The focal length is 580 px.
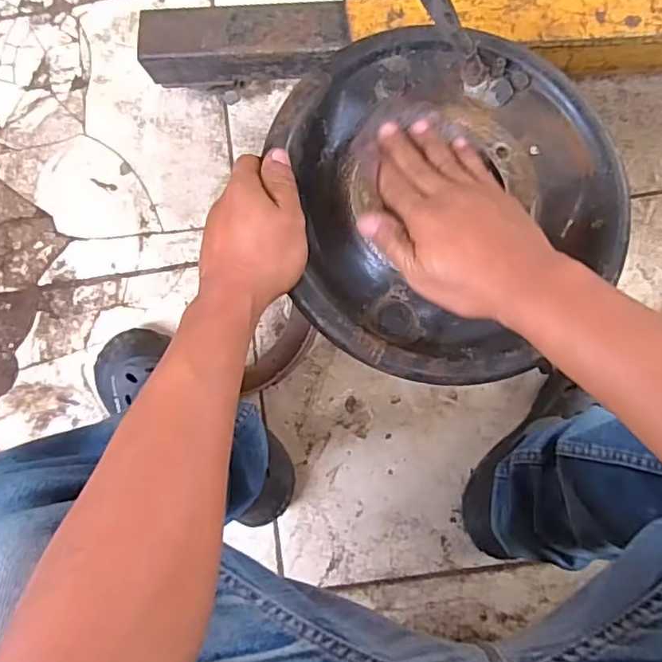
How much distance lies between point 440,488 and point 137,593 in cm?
51.4

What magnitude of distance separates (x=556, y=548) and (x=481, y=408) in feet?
0.58

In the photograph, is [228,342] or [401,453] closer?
[228,342]

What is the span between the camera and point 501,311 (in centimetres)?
34.9

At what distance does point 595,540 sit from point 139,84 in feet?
2.47

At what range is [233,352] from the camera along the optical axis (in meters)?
0.34

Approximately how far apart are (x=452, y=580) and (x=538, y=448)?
229mm

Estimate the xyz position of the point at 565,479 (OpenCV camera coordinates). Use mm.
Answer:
(208, 129, 541)

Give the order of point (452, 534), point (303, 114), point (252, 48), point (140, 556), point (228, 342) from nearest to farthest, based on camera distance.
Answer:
1. point (140, 556)
2. point (228, 342)
3. point (303, 114)
4. point (252, 48)
5. point (452, 534)

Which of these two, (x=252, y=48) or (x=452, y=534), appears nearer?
(x=252, y=48)

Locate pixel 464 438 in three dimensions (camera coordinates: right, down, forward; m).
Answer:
(0.159, 0.124, 0.720)

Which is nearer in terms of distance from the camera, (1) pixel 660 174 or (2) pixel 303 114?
(2) pixel 303 114

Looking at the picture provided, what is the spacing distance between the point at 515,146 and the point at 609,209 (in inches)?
3.31

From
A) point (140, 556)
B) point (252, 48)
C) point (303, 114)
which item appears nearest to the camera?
point (140, 556)

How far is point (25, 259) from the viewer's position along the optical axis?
0.77 metres

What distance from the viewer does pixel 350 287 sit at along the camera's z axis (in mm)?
425

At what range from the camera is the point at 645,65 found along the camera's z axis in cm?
58.8

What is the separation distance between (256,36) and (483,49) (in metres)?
0.27

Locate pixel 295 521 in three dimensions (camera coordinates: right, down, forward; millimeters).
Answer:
(-43, 221, 724)

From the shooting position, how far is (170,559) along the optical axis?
10.62 inches

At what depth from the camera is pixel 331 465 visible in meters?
0.73

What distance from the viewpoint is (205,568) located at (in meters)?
0.29

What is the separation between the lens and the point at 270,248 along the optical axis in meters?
0.37
